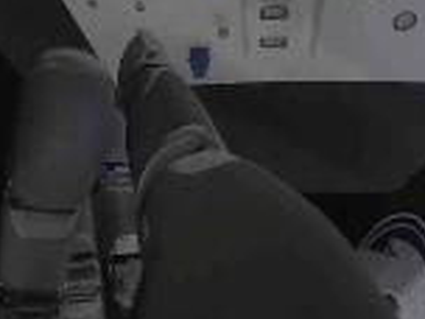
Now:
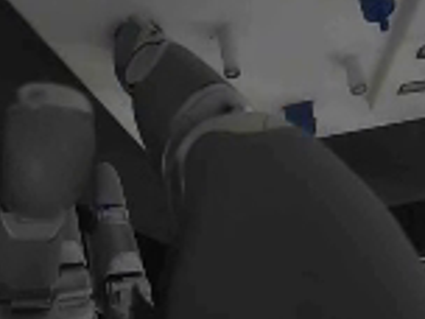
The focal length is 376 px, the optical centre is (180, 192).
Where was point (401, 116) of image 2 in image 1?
[276, 73]
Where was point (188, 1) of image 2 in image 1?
out of view
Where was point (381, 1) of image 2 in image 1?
out of view
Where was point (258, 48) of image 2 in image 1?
[161, 0]
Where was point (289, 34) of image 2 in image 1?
out of view
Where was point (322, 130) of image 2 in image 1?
[223, 75]
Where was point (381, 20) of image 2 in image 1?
out of view
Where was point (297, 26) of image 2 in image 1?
out of view
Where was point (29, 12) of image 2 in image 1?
out of view
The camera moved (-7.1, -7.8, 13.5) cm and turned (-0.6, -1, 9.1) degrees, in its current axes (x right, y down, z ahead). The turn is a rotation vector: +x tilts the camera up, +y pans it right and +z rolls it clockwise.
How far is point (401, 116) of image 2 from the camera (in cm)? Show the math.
In image 1: (276, 73)
Lens distortion: too large to triangulate
Depth by eye ≈ 25.5 cm
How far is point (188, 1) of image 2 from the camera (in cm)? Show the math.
In image 1: out of view, so can't triangulate
Depth by eye ≈ 14.1 cm
